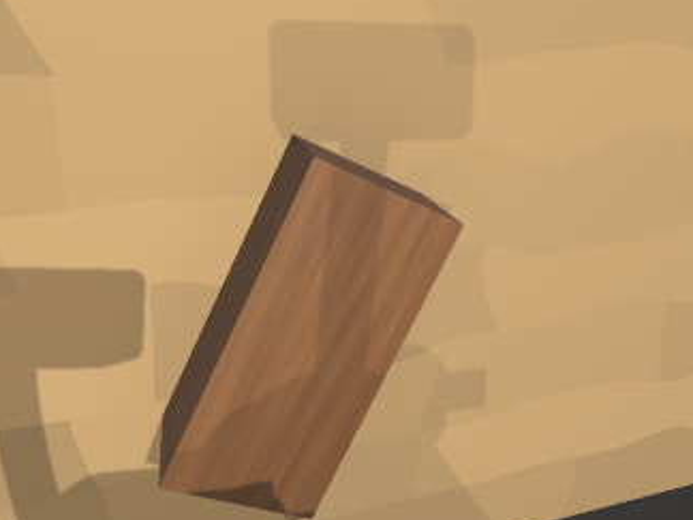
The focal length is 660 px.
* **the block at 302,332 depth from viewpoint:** 0.222 m
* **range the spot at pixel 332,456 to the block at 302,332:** 0.052 m
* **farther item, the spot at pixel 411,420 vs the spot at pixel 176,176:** the spot at pixel 411,420
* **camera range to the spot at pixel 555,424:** 0.321 m
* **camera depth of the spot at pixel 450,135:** 0.258 m
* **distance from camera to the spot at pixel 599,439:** 0.331 m
